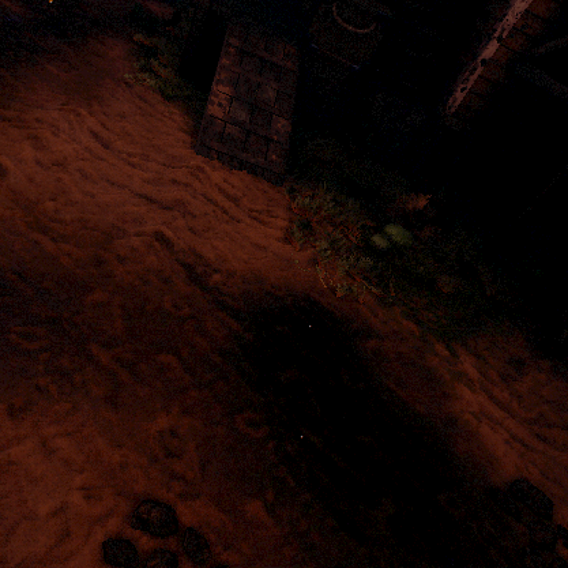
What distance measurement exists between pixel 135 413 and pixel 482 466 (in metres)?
2.48

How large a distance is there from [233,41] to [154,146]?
2188 mm

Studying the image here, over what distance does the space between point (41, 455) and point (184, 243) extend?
2046 mm

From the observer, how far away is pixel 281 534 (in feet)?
7.18

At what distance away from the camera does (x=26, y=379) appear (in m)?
2.14

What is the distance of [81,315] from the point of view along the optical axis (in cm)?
260

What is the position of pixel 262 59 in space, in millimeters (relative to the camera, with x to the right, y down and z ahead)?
(-329, -2984, 5947)

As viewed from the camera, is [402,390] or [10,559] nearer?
[10,559]

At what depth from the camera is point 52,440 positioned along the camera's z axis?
78.3 inches

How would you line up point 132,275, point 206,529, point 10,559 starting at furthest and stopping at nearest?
point 132,275, point 206,529, point 10,559

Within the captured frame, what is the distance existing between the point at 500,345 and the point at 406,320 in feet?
3.84

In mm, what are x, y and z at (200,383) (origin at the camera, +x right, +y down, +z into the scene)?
(-528, 623, 2650)

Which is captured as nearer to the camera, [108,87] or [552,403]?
[552,403]

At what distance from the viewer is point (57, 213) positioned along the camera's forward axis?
10.4ft

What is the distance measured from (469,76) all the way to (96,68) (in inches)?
205

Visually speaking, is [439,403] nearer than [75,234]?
No

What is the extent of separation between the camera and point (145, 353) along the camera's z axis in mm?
2617

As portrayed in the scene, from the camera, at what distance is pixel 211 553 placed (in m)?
1.96

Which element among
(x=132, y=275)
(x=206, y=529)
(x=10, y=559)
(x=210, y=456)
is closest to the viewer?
(x=10, y=559)

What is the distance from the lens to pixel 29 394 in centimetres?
209

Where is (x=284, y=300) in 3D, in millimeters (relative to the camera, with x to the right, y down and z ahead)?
(-20, 142, 3650)

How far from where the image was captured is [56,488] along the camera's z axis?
72.7 inches

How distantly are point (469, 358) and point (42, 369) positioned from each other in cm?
360
